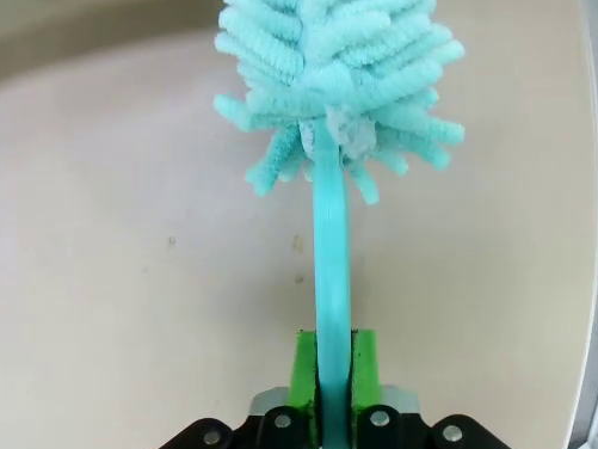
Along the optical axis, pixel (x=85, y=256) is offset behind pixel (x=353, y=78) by 5.8 inches.
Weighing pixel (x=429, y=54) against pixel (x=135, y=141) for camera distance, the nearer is pixel (x=429, y=54).
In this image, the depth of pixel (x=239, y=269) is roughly 10.3 inches.
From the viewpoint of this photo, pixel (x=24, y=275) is 10.1 inches away.
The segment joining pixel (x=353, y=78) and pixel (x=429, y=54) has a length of 1.0 inches.
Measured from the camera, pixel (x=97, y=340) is 10.4 inches away.
